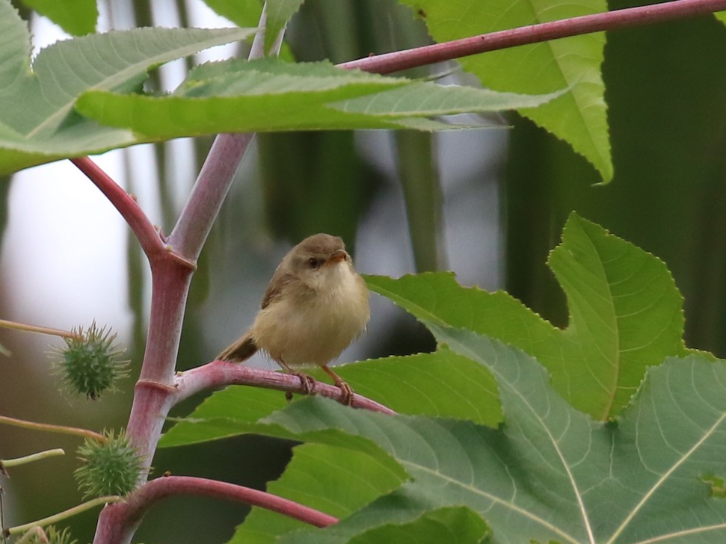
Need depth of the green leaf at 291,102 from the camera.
0.486 m
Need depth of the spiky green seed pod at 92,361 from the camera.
0.615 m
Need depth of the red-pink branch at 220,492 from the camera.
0.591 m
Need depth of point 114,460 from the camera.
0.581 m
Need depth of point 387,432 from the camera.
0.603 m
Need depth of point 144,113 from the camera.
0.495 m
